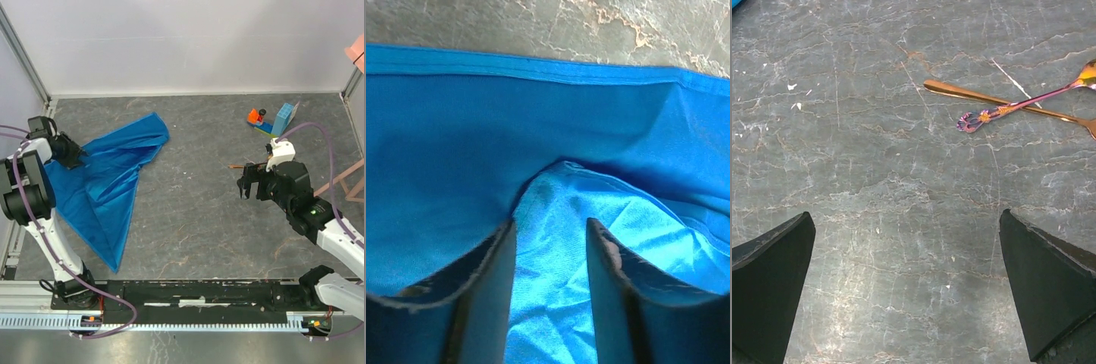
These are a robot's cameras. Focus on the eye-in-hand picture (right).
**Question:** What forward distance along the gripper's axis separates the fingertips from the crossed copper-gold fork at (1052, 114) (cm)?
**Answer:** 15.2 cm

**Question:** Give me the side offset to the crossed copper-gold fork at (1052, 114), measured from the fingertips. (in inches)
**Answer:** 5.1 in right

